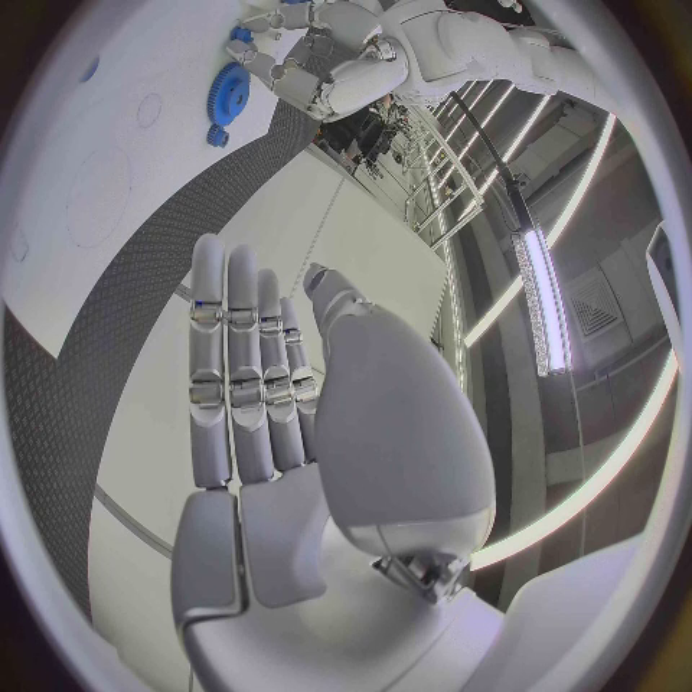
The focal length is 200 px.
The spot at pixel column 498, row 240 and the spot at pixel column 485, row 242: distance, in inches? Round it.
8 in
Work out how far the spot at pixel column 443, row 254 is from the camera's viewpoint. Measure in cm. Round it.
229 cm
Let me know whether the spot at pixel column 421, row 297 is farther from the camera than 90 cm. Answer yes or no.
yes
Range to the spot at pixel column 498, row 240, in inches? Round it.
73 in
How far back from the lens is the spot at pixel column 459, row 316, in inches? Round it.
78 in
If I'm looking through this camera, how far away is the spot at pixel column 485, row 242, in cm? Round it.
202 cm
